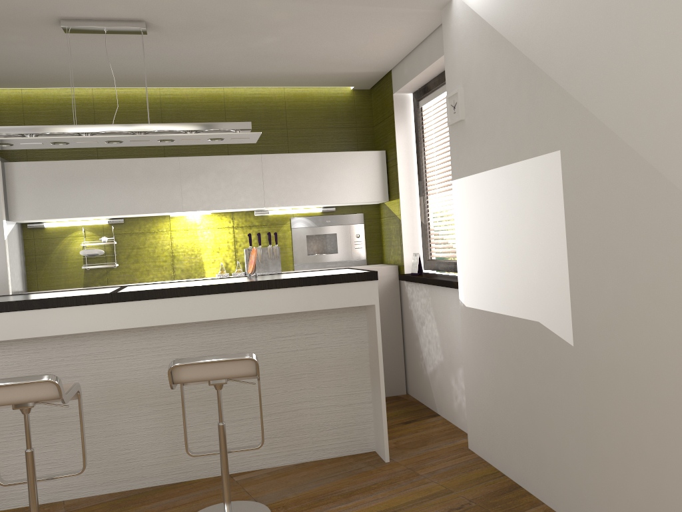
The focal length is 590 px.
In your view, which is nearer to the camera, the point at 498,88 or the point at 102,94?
the point at 498,88

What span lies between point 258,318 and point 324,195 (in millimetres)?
1681

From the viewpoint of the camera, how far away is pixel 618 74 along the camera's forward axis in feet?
7.08

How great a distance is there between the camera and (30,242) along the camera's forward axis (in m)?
4.67

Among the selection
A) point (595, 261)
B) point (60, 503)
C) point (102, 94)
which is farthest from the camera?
point (102, 94)

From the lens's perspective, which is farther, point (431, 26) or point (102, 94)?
point (102, 94)

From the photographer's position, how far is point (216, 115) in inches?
197

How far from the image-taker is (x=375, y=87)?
5.20 m

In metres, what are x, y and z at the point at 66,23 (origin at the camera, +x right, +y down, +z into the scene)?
(-1.54, -1.30, 3.31)

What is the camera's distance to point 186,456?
135 inches

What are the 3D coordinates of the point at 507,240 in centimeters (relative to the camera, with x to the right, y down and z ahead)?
(85, -8, 300)

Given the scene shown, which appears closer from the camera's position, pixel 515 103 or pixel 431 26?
pixel 515 103

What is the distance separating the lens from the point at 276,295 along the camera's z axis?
3.33 metres

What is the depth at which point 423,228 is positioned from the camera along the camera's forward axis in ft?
15.7

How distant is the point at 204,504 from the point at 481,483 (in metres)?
1.46

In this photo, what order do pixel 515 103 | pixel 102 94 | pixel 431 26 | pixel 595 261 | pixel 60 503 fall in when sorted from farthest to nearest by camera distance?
1. pixel 102 94
2. pixel 431 26
3. pixel 60 503
4. pixel 515 103
5. pixel 595 261

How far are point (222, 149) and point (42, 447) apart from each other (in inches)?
107

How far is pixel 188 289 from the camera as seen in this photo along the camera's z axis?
3206 mm

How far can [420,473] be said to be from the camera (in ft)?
10.9

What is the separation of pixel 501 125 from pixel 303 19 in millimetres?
1411

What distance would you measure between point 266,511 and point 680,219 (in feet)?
7.43

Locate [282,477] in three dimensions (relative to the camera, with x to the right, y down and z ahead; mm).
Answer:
(-337, 1265, 3374)

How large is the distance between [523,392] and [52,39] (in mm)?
3401
